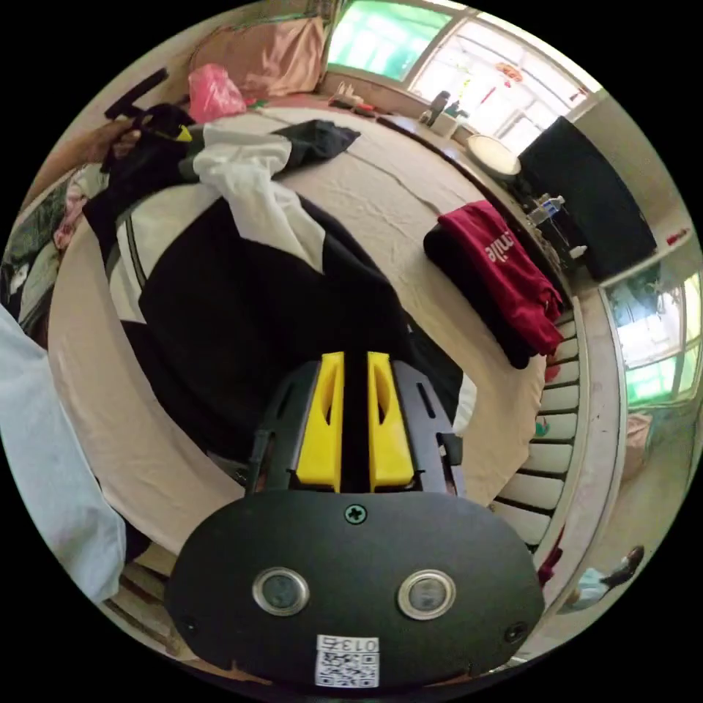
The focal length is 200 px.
> i need the depth for the surface at x=377, y=497
a) 156 mm
b) 86 mm
c) 26 mm
d) 48 mm
d)
> Please report the distance between the lens and the surface at x=371, y=507.
a) 11 mm
b) 22 mm
c) 46 mm
c)
> How much is the distance from the surface at x=482, y=483 to the surface at x=371, y=507?
a) 586 mm
b) 377 mm
b)
> Can you tell how far the surface at x=348, y=179 is from the camera?
a) 664 mm
b) 165 mm
c) 332 mm
c)
> What distance separates the surface at x=482, y=483 from the camera?
a) 611 mm
b) 1331 mm
c) 281 mm
c)
> How far is the surface at x=478, y=370 located from the surface at x=494, y=222?
a) 663 mm
b) 319 mm
c) 153 mm
b)
> Distance from the surface at x=377, y=497 to the surface at x=527, y=318?
a) 204 mm
b) 412 mm
c) 290 mm
b)
